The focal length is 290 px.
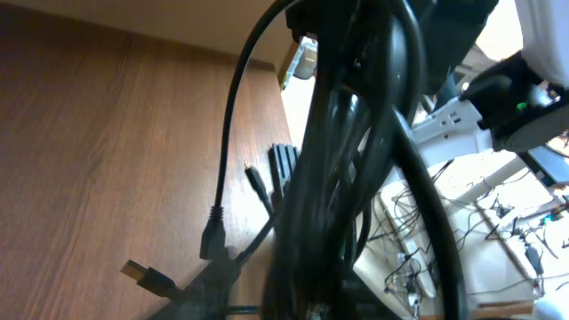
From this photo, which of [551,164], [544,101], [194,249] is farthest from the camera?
[551,164]

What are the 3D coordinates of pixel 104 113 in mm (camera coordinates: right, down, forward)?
(-354, -93, 562)

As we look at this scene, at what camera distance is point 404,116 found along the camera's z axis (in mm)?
84

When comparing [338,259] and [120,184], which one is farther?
[120,184]

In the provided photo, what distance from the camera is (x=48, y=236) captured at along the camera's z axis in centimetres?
39.9

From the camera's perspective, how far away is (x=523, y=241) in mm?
2200

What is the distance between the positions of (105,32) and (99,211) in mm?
506

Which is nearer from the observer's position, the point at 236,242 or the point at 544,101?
the point at 544,101

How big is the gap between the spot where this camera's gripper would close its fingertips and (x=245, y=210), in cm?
45.4

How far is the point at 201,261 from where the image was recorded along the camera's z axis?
1.484 feet

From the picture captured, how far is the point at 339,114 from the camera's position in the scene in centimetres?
9.6

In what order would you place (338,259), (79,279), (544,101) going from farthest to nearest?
(79,279), (544,101), (338,259)

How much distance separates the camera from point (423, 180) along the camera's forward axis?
0.254 feet

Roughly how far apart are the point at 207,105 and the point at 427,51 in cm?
59.3

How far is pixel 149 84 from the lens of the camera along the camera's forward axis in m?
0.654

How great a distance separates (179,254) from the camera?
447mm

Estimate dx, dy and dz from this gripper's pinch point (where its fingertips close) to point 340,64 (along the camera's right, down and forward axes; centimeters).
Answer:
(2.0, -6.7, 0.3)

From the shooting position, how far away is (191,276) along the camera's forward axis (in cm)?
43.4

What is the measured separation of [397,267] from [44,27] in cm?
182.8

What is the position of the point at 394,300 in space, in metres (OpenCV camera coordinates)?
(0.581, 0.746, 1.525)

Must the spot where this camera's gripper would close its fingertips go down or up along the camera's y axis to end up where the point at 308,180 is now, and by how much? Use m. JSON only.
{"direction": "up", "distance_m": 0.027}

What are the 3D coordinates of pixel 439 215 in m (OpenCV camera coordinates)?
(0.040, 0.014, 0.075)

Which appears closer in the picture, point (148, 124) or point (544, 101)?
point (544, 101)

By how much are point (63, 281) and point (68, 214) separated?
99mm

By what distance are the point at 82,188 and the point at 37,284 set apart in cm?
14.8

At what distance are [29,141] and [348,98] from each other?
583 millimetres

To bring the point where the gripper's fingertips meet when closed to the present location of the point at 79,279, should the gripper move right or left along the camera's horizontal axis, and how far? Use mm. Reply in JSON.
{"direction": "left", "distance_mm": 274}
